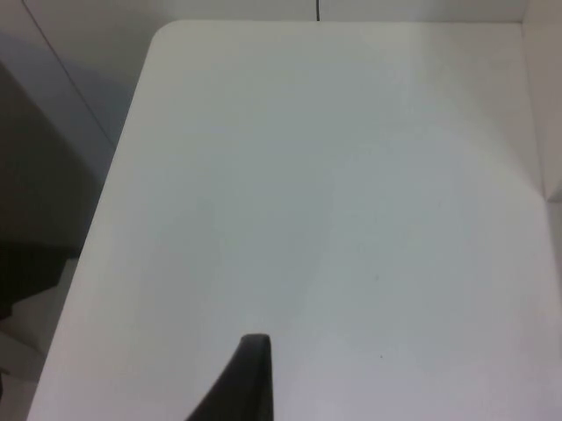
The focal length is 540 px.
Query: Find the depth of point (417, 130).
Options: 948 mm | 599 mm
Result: 599 mm
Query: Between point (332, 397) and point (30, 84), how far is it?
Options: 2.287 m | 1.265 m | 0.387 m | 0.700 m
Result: 0.700 m
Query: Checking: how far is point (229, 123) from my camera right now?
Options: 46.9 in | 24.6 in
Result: 24.6 in
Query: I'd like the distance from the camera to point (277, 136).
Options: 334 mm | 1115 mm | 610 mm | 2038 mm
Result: 610 mm
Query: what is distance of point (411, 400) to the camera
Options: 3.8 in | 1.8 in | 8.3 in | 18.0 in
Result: 18.0 in
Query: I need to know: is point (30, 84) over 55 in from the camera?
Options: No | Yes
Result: No
